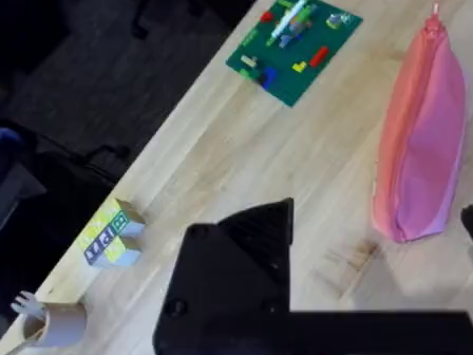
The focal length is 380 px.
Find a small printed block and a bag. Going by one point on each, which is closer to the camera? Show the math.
Small printed block: at (111, 234), depth ≈ 56.2 cm
Bag: at (419, 152), depth ≈ 36.1 cm
Depths: 36.1 < 56.2
Closer to the camera: bag
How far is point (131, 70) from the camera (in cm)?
219.0
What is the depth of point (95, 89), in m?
2.268
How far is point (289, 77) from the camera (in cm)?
55.7
